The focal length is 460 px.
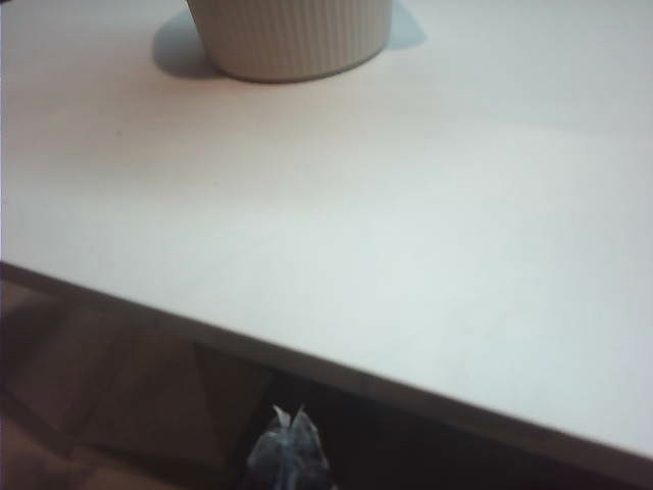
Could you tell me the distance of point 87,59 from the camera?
0.516 m

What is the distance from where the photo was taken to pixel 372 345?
212 millimetres

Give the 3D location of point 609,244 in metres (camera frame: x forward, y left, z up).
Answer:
(0.243, -0.144, -0.001)

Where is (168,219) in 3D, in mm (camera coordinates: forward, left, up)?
(295, 104, 15)

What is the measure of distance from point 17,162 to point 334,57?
0.901 feet

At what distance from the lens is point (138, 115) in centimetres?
40.6

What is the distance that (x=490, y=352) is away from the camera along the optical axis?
0.204 metres

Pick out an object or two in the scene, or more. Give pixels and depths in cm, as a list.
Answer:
- can (291, 42): 39.5 cm

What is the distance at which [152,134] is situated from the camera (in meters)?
0.380

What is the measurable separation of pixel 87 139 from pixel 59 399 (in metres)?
0.896

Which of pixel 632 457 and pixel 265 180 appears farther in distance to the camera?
pixel 265 180

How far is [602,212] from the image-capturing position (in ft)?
0.852

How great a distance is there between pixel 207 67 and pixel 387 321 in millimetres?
357

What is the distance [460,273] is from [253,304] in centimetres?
10.8

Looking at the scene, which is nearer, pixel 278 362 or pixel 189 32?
pixel 278 362

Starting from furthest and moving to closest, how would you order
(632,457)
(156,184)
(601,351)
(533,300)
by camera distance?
1. (156,184)
2. (533,300)
3. (601,351)
4. (632,457)

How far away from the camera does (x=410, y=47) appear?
17.84 inches

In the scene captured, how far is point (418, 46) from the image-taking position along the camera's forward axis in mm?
451
